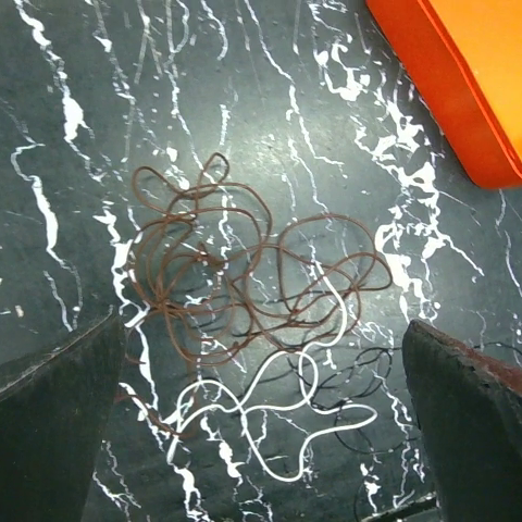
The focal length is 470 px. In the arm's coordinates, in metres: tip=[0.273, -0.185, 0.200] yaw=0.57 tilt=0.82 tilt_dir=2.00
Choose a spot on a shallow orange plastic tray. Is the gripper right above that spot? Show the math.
Shallow orange plastic tray: pixel (468, 131)
Going straight down, the gripper lands at: (224, 273)
Gap right in the picture ~ 0.163 m
Gap up in the picture ~ 0.099 m
Picture right, in the arm's axes = (cos(yaw), sin(yaw)) = (cos(0.57), sin(0.57)) = (0.842, 0.540)
Picture up, in the arm's axes = (-sin(yaw), cos(yaw)) = (-0.540, 0.842)
Move = gap right * picture right + gap up * picture up = 0.163 * (0.842, 0.540) + 0.099 * (-0.540, 0.842) = (0.084, 0.171) m
Goal = tip + move = (0.273, -0.185) + (0.084, 0.171) = (0.357, -0.014) m
Length of the move = sqrt(0.084**2 + 0.171**2) = 0.191 m
Lined up (within 0.02 m)? 0.191 >= 0.02, so no
